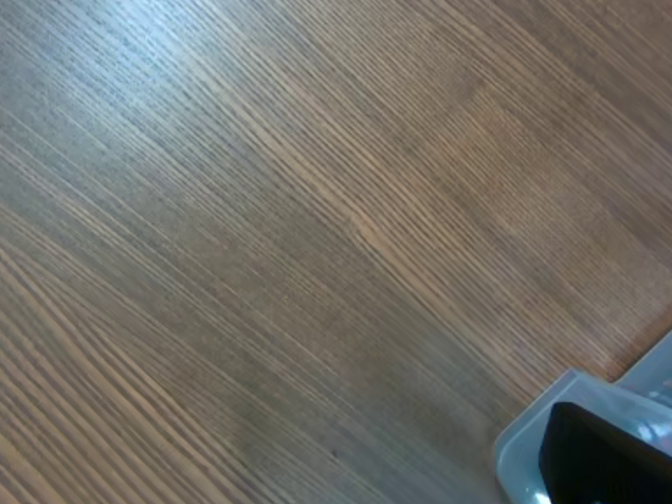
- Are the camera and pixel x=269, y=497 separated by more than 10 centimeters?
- Yes
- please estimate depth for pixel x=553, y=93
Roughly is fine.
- 29 centimeters
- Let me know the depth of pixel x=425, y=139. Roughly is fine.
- 29 centimeters
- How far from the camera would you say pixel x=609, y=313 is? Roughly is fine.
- 31 centimeters
